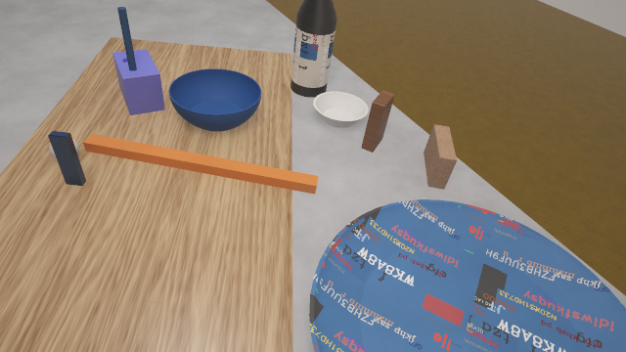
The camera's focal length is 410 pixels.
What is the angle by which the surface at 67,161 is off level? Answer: 90 degrees
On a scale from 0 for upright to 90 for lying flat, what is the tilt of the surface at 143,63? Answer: 90 degrees
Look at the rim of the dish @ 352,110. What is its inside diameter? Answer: 7 cm
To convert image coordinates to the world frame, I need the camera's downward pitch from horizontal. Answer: 41 degrees
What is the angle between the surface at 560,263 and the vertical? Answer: 63 degrees
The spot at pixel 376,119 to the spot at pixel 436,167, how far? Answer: 9 cm
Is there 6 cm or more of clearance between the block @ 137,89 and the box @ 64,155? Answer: Yes
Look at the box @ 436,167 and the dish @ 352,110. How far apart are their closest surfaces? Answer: 8 cm
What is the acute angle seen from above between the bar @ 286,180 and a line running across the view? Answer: 8 degrees
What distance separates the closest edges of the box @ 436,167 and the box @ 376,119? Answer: 5 cm
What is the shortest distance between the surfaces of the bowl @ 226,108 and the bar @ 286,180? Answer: 4 cm
